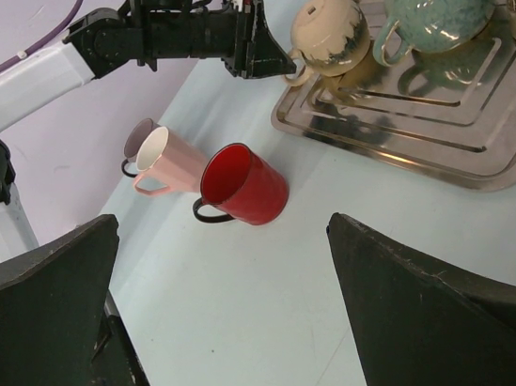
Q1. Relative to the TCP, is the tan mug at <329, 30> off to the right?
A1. yes

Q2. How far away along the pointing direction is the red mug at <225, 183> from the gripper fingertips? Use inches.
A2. 9.4

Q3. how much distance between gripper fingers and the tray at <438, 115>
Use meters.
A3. 0.348

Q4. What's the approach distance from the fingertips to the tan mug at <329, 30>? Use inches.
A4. 14.5

